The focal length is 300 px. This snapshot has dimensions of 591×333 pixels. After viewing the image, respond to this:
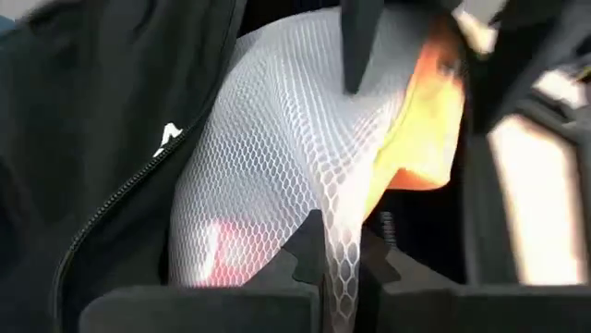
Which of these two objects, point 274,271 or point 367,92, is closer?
point 274,271

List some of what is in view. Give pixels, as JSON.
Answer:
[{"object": "zipper", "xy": [110, 203]}, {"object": "white mesh pouch", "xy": [276, 158]}]

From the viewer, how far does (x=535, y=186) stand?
17.78 inches

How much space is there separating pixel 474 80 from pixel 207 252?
0.155m

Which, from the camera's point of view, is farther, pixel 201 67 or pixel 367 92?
pixel 201 67

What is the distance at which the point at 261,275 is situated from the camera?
0.201 ft

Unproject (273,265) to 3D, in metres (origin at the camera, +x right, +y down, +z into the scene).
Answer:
(-0.005, 0.021, 0.066)

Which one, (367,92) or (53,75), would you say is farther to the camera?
(53,75)

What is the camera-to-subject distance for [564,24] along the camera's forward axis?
0.396ft

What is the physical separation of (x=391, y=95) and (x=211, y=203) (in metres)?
0.098

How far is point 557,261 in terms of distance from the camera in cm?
40.5

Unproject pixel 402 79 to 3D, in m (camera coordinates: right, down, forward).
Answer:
(0.049, -0.041, 0.136)

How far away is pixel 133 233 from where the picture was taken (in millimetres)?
163

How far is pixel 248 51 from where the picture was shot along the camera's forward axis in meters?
0.173

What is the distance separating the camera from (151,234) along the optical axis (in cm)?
16.8

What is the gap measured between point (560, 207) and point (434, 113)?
47.3 cm

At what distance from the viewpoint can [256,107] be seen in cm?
15.0

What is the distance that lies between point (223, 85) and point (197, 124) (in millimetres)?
27
